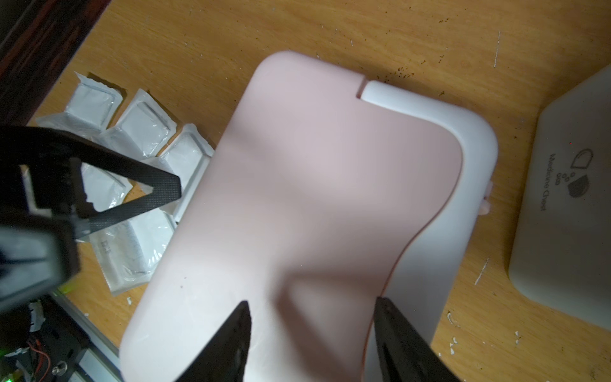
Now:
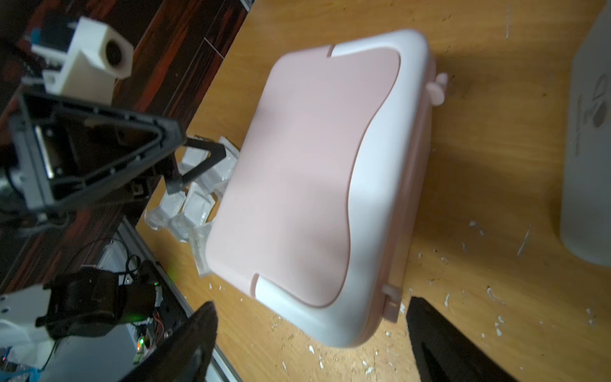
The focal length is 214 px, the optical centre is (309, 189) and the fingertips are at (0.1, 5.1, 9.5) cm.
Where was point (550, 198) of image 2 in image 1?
[505, 236]
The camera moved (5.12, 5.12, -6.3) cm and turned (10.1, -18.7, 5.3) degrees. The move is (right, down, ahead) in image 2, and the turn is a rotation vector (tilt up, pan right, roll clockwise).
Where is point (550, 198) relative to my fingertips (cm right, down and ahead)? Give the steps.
In image 1: (505, 236)
Lens distortion: small
With the camera's turn undone = (505, 236) rotated by (-10.1, 18.7, -5.3) degrees = (734, 282)
Disparity in x = 734 - 550 = 184 px
Pixels from centre = 734 - 309 = 425 px
Depth = (focal length · move right - pixels from centre · move ahead) / disparity = (214 · 5.12 - 425 · (-6.3)) / 184 = (1095.68 - (-2677.5)) / 184 = 3773.18 / 184 = 20.5 cm
Right of the camera = (x - centre x) · depth / focal length = (550 - 309) · 20.5 / 214 = 23.1 cm
Down from the camera = (y - centre y) · depth / focal length = (198 - 189) · 20.5 / 214 = 0.9 cm
Offset = (right, down, depth) - fingertips = (23.1, 0.9, 20.5) - (0.1, 5.1, 9.5) = (23.0, -4.2, 11.0) cm
Between the fingers? no
